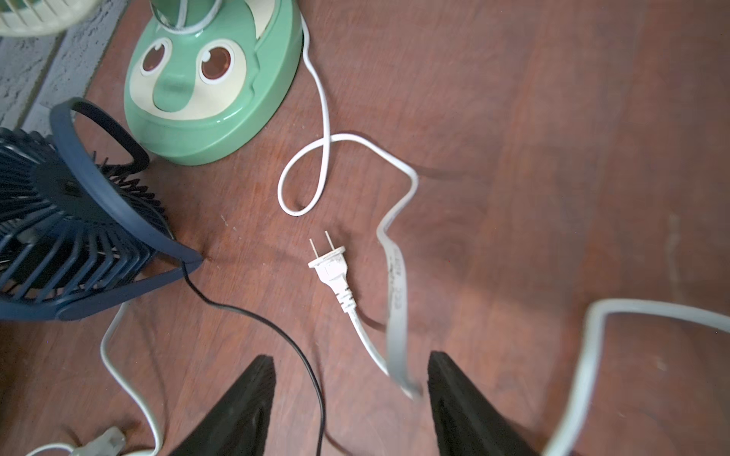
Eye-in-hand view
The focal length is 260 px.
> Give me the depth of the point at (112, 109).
From where the picture was taken, the point at (112, 109) is about 312 millimeters away.
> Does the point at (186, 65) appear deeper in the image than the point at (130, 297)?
Yes
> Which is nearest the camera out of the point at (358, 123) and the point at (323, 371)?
Of the point at (358, 123) and the point at (323, 371), the camera is closer to the point at (323, 371).
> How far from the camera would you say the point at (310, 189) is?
The distance from the camera to the point at (310, 189) is 214 millimeters.
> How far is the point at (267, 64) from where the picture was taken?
By my estimate, the point at (267, 64) is 224 millimeters from the camera.
